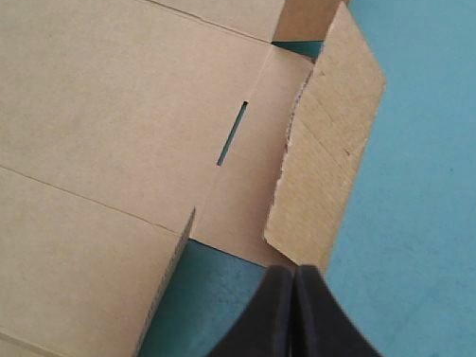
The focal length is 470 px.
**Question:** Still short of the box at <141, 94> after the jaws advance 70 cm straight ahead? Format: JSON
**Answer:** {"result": false}

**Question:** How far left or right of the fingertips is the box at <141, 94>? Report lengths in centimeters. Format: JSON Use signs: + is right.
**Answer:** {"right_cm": -12}

